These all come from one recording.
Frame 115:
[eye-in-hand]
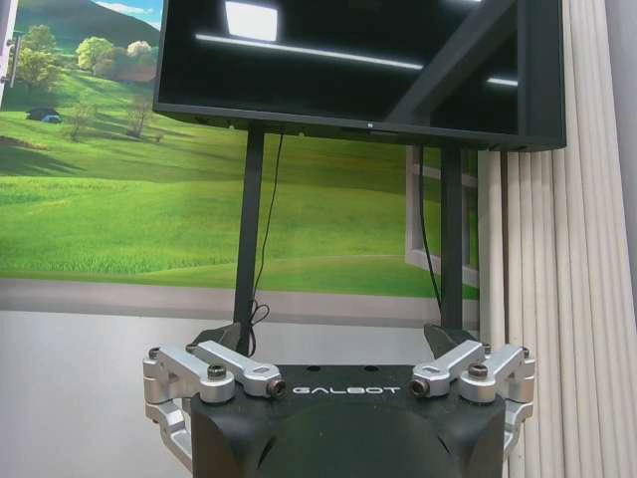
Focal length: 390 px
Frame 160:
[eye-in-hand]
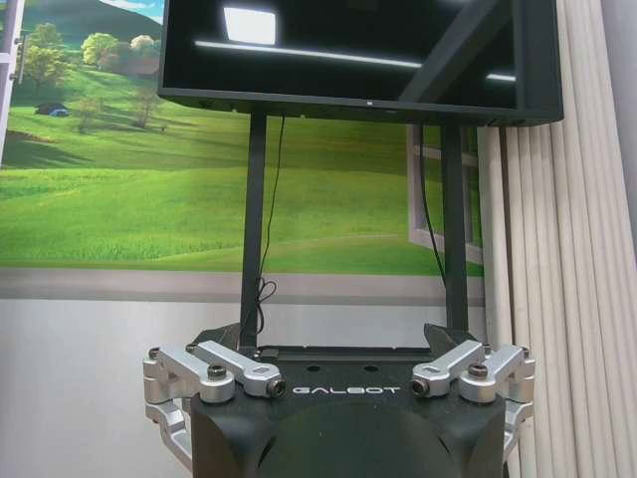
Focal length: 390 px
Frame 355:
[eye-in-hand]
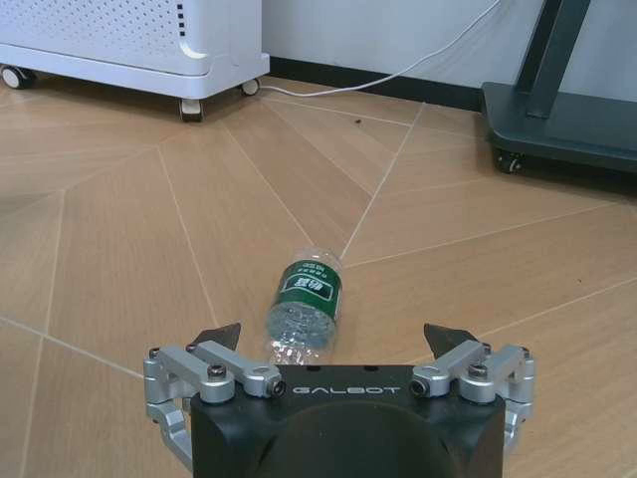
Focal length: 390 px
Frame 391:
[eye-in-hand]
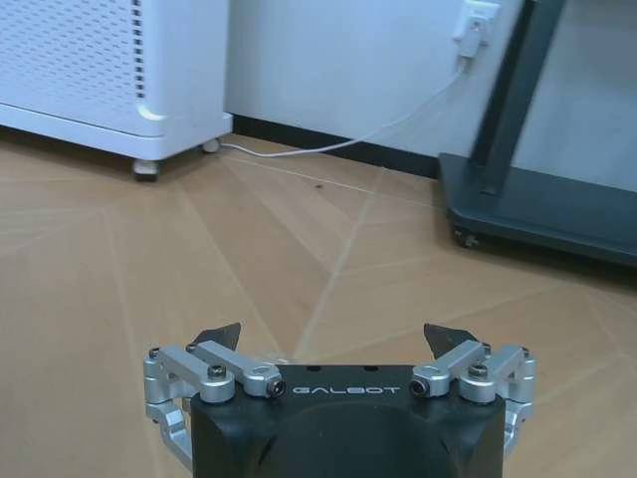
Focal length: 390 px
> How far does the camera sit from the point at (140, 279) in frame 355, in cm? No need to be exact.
~41cm
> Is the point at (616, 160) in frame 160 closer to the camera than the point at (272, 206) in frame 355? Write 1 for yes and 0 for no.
0
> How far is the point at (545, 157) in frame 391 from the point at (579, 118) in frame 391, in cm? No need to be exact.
~12cm
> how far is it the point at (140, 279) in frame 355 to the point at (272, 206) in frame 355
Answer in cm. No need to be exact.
~21cm
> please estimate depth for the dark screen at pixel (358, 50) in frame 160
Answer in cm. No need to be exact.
~92cm
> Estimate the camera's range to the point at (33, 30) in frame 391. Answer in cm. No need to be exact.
~67cm
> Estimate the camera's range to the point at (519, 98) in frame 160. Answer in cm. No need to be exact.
~94cm
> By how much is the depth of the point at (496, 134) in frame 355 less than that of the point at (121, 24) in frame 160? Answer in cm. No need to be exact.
52cm
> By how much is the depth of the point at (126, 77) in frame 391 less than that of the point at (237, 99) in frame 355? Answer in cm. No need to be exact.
33cm
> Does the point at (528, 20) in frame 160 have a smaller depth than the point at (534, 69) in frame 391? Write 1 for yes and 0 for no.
0
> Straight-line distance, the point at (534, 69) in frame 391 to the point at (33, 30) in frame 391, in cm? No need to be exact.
~88cm
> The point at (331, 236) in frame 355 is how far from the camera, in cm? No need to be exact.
~51cm
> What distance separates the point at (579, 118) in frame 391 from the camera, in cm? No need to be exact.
~95cm
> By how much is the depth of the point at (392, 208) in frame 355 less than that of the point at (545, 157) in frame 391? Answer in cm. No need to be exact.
43cm
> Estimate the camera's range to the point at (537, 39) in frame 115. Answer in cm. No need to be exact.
~95cm
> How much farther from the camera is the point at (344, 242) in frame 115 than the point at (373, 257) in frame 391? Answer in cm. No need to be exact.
45cm
